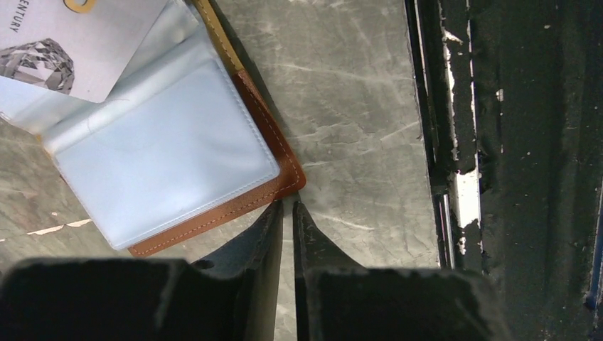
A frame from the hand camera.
point 205,264 or point 259,146 in front ... point 205,264
camera depth of point 250,247 (inches) ... 3.5
farther one between point 205,52 and point 215,308 ... point 205,52
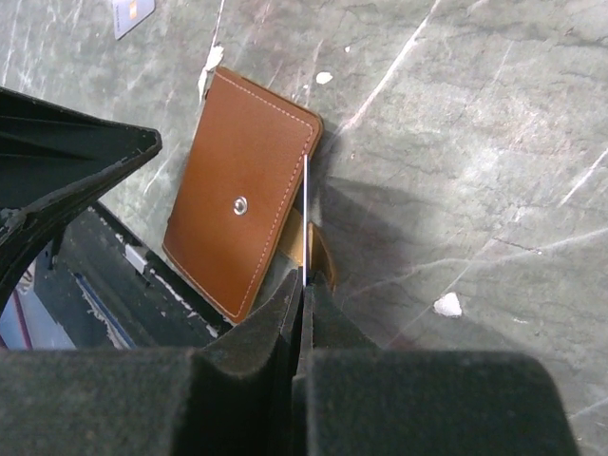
point 261,269 or point 446,270 in front ... point 446,270
camera depth of point 579,231 (inches) ... 4.6
farther one between point 503,180 and point 98,149 ... point 98,149
